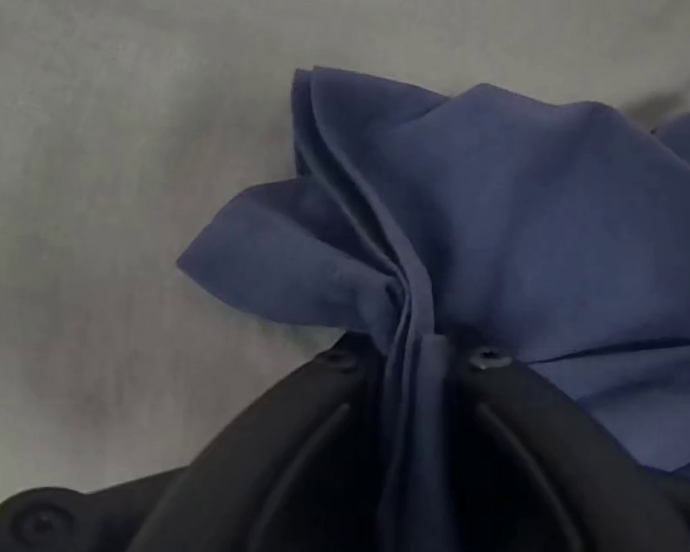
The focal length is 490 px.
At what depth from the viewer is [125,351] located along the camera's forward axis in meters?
0.11

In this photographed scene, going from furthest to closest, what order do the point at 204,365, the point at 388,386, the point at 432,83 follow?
1. the point at 432,83
2. the point at 204,365
3. the point at 388,386

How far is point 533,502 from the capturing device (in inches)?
2.58

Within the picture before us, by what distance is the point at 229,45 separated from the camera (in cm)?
13.2

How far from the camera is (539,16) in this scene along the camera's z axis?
0.513ft

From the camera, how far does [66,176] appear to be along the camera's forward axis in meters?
0.12

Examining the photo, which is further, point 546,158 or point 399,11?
point 399,11

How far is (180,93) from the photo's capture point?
0.415ft

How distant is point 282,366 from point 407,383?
36 mm

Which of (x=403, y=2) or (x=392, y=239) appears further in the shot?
(x=403, y=2)

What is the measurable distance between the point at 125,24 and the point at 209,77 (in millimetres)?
33

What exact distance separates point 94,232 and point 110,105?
35 millimetres

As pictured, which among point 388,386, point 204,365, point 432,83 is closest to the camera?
point 388,386

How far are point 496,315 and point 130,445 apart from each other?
9.3cm

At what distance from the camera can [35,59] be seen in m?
0.12

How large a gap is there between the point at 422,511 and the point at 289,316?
0.05 meters

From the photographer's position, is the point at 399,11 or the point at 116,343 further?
the point at 399,11

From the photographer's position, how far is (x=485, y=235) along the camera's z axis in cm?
11.3

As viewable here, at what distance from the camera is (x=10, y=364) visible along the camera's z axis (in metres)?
0.11

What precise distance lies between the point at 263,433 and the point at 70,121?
0.323ft

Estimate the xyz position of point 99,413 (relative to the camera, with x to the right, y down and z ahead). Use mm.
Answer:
(-59, 36, 111)

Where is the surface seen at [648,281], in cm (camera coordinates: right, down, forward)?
(7.9, 0.6, 11.4)

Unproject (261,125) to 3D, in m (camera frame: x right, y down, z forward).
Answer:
(-0.024, -0.040, 0.129)
